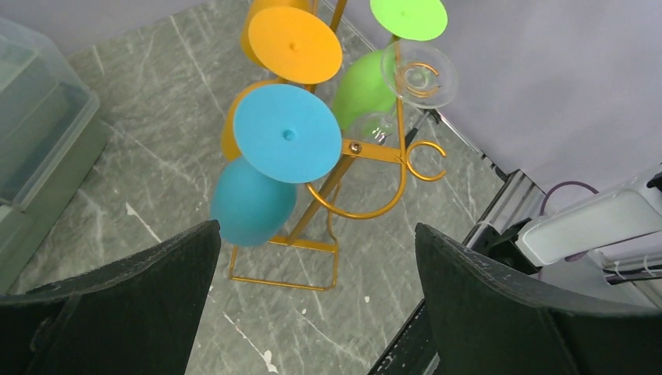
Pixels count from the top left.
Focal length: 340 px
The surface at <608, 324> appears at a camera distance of 1.8 in.
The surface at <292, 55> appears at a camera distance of 10.1 in.
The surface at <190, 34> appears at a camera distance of 25.3 in.
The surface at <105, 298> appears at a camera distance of 2.9 in.
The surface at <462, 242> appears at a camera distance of 26.2 in.
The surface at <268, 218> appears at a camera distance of 11.9 in.
